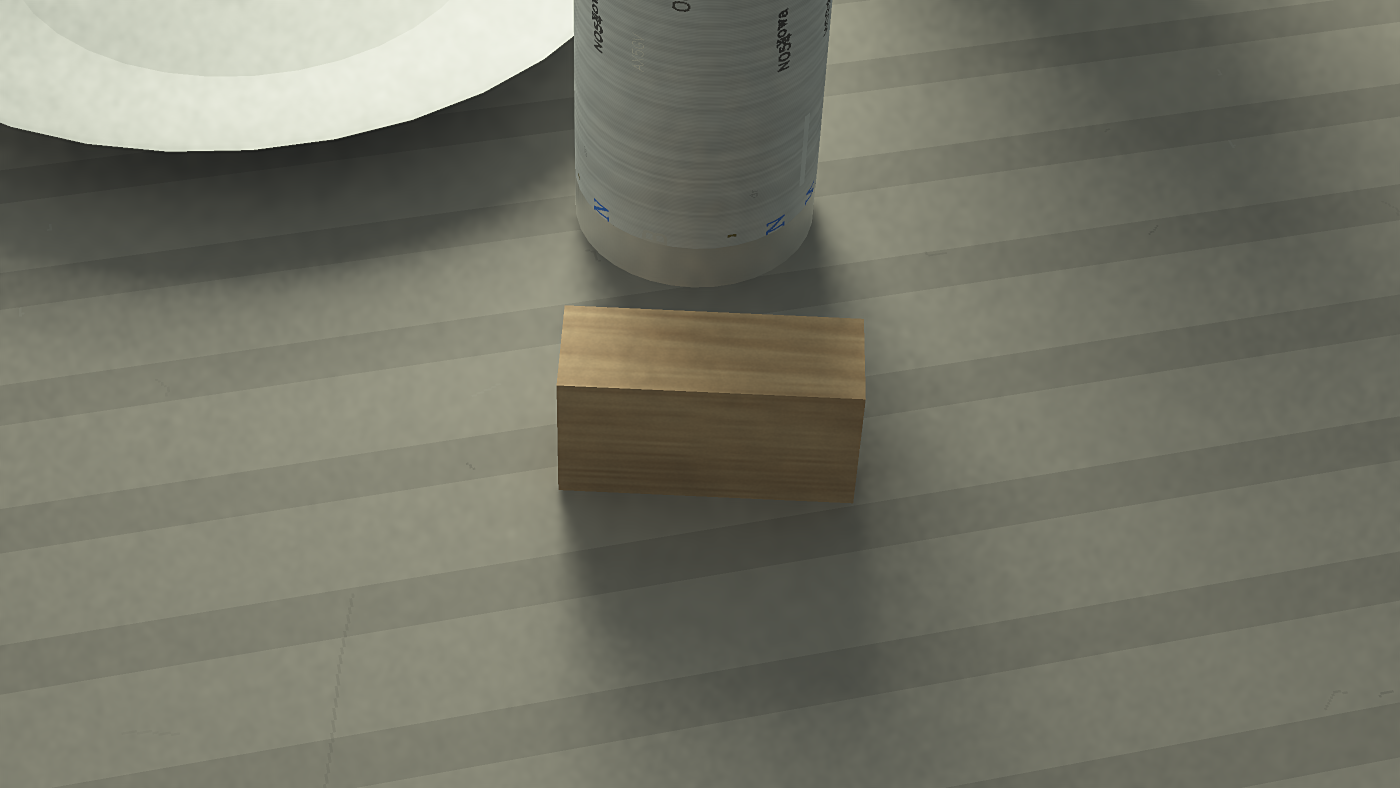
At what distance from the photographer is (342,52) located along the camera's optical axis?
72.8cm

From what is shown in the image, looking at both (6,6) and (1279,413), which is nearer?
(1279,413)

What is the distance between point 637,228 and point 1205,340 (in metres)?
0.16

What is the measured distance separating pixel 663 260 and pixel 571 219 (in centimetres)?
3.9

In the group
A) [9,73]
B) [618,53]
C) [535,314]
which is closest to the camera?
[618,53]

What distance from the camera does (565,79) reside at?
0.73 metres

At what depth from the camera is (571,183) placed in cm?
69.6

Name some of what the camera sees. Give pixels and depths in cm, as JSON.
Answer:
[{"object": "block", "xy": [710, 404], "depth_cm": 58.8}]

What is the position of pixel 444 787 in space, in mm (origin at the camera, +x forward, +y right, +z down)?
(549, -60, 92)

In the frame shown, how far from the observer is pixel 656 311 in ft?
1.98

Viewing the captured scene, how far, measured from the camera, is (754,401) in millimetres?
586

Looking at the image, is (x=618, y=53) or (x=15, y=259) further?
(x=15, y=259)

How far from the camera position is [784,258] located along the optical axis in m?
0.68

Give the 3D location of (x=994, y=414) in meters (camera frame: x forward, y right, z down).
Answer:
(0.637, 0.080, 0.006)

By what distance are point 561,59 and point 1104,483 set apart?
9.00 inches

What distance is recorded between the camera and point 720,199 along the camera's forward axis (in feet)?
2.11

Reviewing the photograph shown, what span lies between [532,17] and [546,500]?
184 millimetres

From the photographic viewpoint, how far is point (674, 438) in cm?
59.7
